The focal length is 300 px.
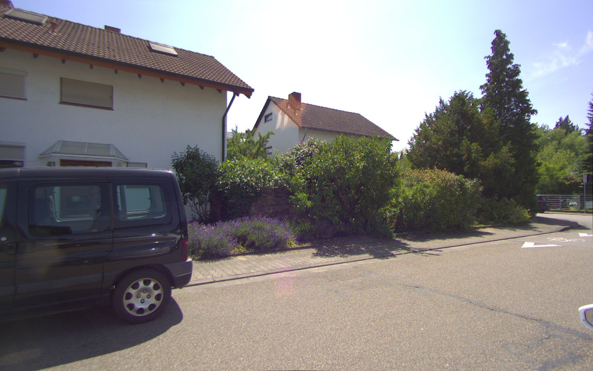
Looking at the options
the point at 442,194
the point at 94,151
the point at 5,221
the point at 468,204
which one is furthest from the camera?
the point at 468,204

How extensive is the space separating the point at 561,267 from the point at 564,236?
5978mm

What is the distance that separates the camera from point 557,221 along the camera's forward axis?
1521cm

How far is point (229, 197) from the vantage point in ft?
30.4

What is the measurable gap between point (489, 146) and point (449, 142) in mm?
2173

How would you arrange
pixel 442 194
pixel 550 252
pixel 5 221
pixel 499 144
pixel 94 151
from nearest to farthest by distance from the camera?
pixel 5 221, pixel 550 252, pixel 94 151, pixel 442 194, pixel 499 144

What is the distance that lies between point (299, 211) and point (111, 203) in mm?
7460

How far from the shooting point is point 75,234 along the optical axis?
3.15 meters

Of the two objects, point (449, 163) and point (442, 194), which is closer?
point (442, 194)

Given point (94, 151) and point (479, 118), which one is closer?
point (94, 151)

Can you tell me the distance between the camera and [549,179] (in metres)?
34.3

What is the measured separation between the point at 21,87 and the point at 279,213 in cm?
894

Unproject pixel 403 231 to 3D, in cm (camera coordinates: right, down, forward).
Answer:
(367, 148, 1062)

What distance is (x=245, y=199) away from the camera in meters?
9.42

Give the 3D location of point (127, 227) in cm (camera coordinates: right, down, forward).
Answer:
(-197, 44, 348)

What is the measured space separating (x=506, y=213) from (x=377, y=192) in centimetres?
863

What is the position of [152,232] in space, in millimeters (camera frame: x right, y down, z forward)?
(-1672, 493, 3471)

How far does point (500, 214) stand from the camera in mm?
14891

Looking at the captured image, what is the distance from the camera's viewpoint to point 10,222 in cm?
298

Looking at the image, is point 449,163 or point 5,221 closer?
point 5,221

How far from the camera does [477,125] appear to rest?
57.9 ft

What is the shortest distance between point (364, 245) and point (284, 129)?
14896 millimetres

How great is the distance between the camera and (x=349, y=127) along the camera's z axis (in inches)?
908
